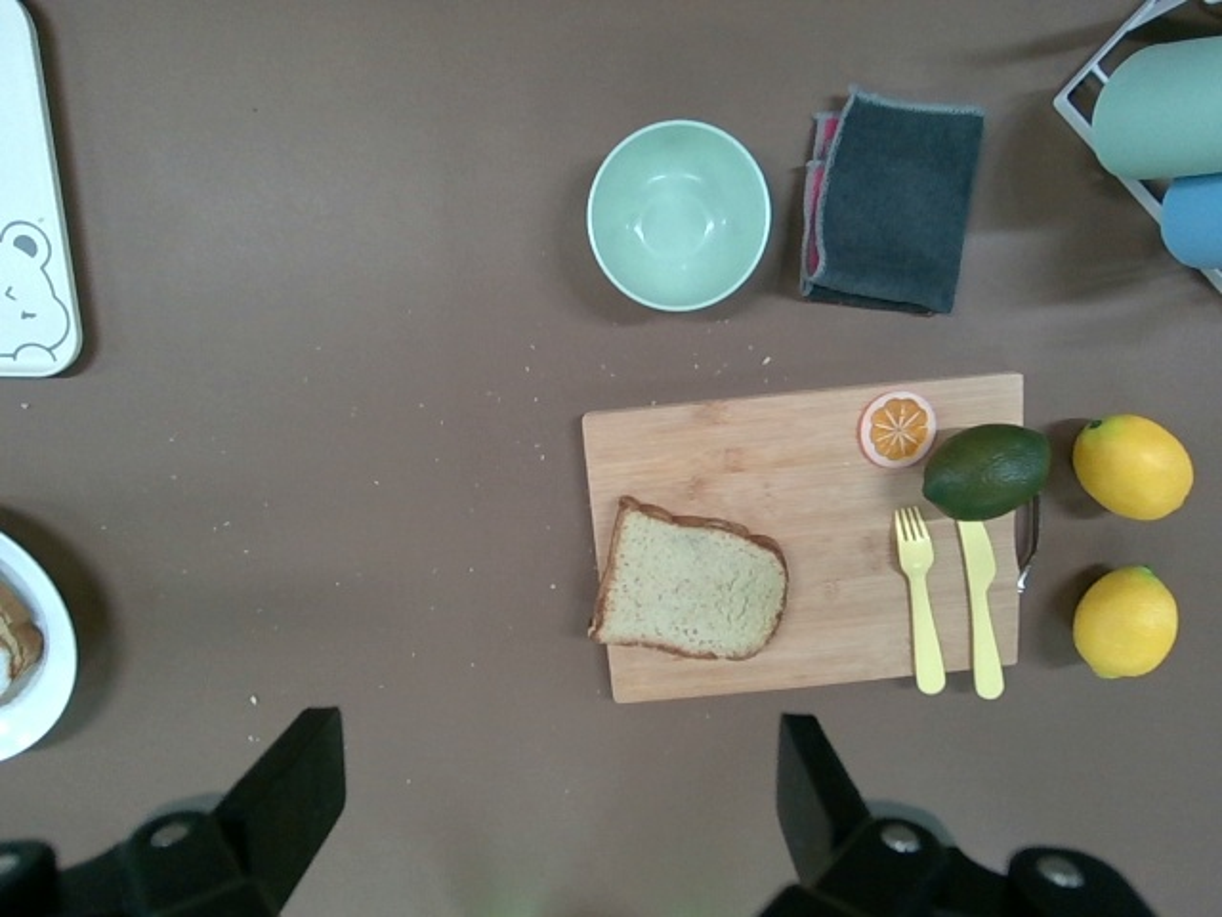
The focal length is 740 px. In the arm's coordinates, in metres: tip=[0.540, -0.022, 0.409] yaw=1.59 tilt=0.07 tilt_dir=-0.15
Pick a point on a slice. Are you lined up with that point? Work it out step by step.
Slice: pixel (694, 587)
Where the gripper would land: (602, 441)
Offset right in the picture ≈ 0.068 m
Offset up in the picture ≈ -0.110 m
Picture right, in the arm's axes = (cos(yaw), sin(yaw)) = (cos(1.59), sin(1.59)) = (-0.019, 1.000)
Picture up, in the arm's axes = (-sin(yaw), cos(yaw)) = (-1.000, -0.019)
Move = offset right * picture right + offset up * picture up = 0.068 * (-0.019, 1.000) + (-0.110) * (-1.000, -0.019) = (0.109, 0.070) m
Goal = tip + move = (0.540, -0.022) + (0.109, 0.070) = (0.649, 0.048) m
Distance to move = sqrt(0.109^2 + 0.070^2) = 0.130 m
Lined up (within 0.02 m)? 0.130 >= 0.02, so no
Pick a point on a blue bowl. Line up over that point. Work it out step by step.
Blue bowl: pixel (680, 209)
Where the gripper would land: (602, 441)
Offset right in the picture ≈ 0.058 m
Offset up in the picture ≈ 0.166 m
Picture right, in the arm's axes = (cos(yaw), sin(yaw)) = (cos(1.59), sin(1.59)) = (-0.019, 1.000)
Picture up, in the arm's axes = (-sin(yaw), cos(yaw)) = (-1.000, -0.019)
Move = offset right * picture right + offset up * picture up = 0.058 * (-0.019, 1.000) + 0.166 * (-1.000, -0.019) = (-0.167, 0.055) m
Goal = tip + move = (0.540, -0.022) + (-0.167, 0.055) = (0.373, 0.033) m
Distance to move = sqrt((-0.167)^2 + 0.055^2) = 0.176 m
Lined up already (within 0.02 m)? 0.176 >= 0.02, so no
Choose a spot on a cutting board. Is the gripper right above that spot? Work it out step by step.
Cutting board: pixel (774, 463)
Where the gripper would land: (602, 441)
Offset right in the picture ≈ 0.131 m
Offset up in the picture ≈ -0.019 m
Picture right, in the arm's axes = (cos(yaw), sin(yaw)) = (cos(1.59), sin(1.59)) = (-0.019, 1.000)
Picture up, in the arm's axes = (-sin(yaw), cos(yaw)) = (-1.000, -0.019)
Move = offset right * picture right + offset up * picture up = 0.131 * (-0.019, 1.000) + (-0.019) * (-1.000, -0.019) = (0.017, 0.131) m
Goal = tip + move = (0.540, -0.022) + (0.017, 0.131) = (0.557, 0.109) m
Distance to move = sqrt(0.017^2 + 0.131^2) = 0.132 m
Lined up (within 0.02 m)? 0.132 >= 0.02, so no
